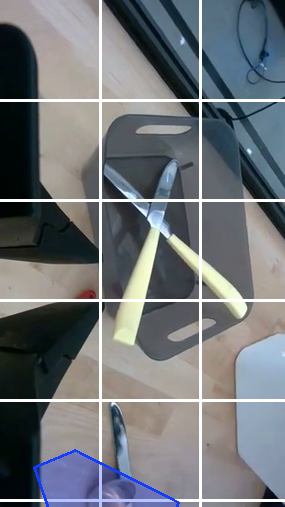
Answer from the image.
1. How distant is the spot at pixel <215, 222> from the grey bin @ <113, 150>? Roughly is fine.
13 cm.
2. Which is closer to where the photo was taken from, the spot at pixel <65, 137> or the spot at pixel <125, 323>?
The spot at pixel <125, 323>.
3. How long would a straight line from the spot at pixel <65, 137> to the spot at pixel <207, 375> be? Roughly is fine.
34 cm.
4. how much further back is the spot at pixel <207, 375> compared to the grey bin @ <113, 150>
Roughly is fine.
10 cm.
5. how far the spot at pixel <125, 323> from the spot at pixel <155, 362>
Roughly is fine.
14 cm.
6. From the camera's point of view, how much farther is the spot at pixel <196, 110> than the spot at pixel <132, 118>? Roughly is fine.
12 cm.
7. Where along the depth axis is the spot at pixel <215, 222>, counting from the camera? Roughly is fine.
29 cm.
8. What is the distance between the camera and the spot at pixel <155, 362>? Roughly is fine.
31 cm.
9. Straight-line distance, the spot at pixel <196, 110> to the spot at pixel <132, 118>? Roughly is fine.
16 cm.
